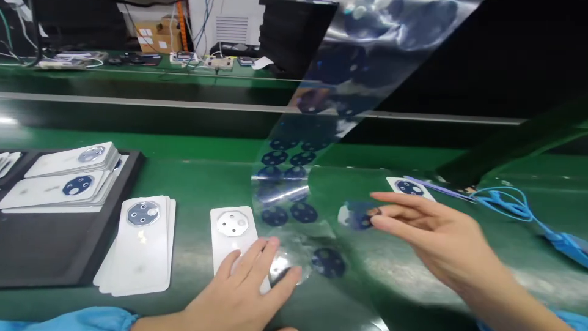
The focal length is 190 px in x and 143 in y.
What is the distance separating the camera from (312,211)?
402 mm

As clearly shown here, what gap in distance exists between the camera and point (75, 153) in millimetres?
272

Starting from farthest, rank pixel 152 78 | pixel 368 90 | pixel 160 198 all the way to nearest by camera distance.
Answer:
pixel 152 78 → pixel 160 198 → pixel 368 90

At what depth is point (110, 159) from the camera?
0.29 m

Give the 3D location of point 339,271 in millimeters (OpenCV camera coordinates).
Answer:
(60, 210, 342)

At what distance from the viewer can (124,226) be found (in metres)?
0.26

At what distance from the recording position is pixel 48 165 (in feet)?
0.83

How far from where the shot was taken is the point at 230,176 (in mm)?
399

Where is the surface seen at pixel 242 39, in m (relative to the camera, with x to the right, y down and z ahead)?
(-0.543, -1.837, 1.972)

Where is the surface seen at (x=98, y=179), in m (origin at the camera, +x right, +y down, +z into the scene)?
(-0.341, 0.038, 0.262)

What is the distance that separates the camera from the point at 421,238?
10.29 inches

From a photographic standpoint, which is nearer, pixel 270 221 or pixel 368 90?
pixel 368 90

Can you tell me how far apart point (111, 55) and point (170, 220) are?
1.13 meters

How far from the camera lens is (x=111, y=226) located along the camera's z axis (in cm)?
24.4

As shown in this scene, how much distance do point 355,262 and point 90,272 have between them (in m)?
0.39

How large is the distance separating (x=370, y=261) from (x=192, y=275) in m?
0.28

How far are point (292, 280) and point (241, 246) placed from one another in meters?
0.09

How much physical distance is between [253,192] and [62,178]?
1.195 ft

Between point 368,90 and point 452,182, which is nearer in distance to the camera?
point 368,90

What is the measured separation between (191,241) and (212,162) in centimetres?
21.5

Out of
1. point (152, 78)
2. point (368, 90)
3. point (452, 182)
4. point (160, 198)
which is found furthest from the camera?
point (152, 78)

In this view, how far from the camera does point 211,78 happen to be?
0.78m
